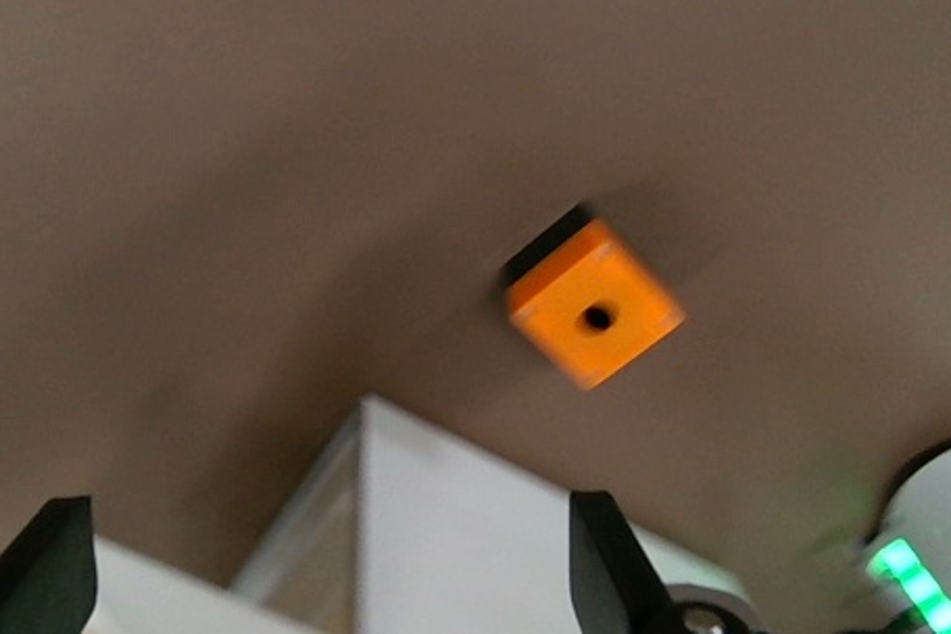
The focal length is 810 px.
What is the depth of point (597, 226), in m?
0.50
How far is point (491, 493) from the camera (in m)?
0.58
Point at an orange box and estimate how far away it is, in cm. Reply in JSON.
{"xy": [582, 299], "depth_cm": 49.5}
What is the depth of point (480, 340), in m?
0.58
